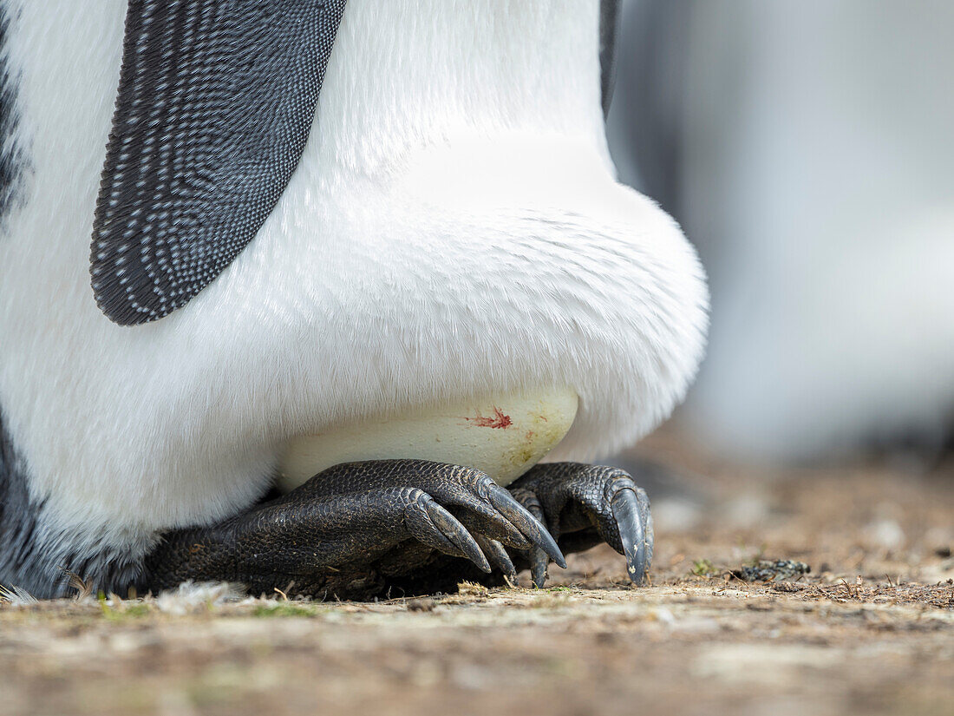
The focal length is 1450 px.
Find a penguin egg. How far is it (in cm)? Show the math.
Location: (444, 436)
Opposite edges: (280, 459), (575, 417)
Size in pixels = √((575 − 280)² + (459 − 417)²) = 298 px
Actual size ≈ 10.0 cm
Distance from the camera = focal length × actual size / size in pixels = 1450 × 10.0 / 298 = 48.7 cm
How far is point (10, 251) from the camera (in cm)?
48.8
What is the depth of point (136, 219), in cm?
46.0
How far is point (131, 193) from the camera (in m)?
0.461
